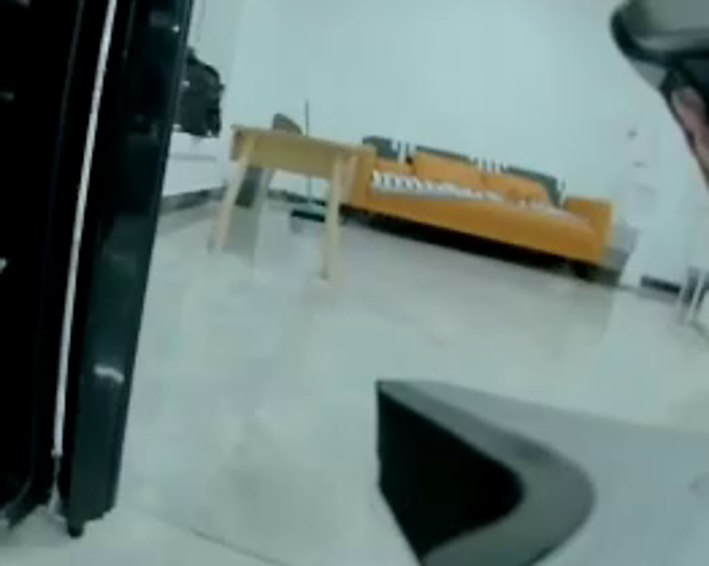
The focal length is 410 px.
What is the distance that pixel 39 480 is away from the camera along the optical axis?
272 millimetres

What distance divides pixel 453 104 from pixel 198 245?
248.0cm

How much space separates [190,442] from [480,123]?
322.5cm

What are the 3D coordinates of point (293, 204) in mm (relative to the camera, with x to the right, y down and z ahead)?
(-435, -584, 3062)

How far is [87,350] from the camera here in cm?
25.6

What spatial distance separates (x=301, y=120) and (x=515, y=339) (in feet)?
7.90

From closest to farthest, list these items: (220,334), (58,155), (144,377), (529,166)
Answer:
1. (58,155)
2. (144,377)
3. (220,334)
4. (529,166)

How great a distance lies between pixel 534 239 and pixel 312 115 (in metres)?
1.79

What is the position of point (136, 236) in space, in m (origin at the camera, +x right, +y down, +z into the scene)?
(-0.143, -0.028, 0.246)

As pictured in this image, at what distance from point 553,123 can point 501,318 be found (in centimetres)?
238.2

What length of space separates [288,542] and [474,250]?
2.77 m

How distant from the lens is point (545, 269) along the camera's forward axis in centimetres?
295.1

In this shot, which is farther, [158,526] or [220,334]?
[220,334]

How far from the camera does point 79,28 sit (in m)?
0.18

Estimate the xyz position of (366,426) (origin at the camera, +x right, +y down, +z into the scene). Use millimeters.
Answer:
(26, 224, 675)

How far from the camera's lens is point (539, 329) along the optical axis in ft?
4.86

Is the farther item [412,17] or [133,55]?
[412,17]

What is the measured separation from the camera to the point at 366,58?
2954mm

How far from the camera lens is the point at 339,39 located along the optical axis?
9.500 ft

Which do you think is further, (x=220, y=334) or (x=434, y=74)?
(x=434, y=74)

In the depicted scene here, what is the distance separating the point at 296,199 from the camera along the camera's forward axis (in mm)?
3209

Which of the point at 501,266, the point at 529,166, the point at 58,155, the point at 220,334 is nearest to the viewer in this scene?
the point at 58,155

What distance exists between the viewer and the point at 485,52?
3.00 meters
